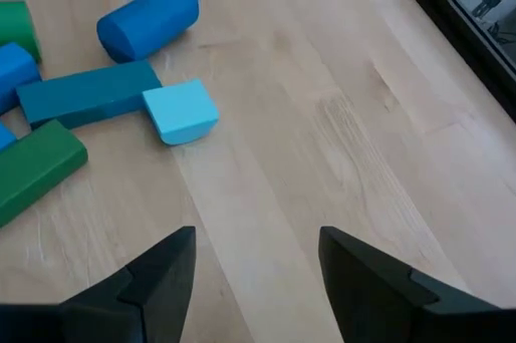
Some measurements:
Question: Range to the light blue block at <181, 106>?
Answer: 18.0 centimeters.

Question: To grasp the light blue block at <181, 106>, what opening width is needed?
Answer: 3.6 centimeters.

